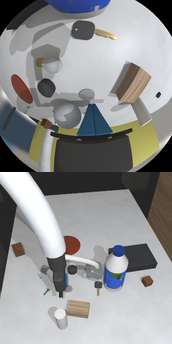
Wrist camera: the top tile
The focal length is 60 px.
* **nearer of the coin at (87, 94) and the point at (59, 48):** The point at (59, 48).
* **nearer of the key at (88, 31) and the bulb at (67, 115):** The key.
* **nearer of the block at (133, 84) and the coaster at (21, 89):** The block.
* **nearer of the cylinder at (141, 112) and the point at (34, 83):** The cylinder at (141, 112).
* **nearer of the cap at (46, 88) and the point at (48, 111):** The cap at (46, 88).
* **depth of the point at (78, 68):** 3 in.
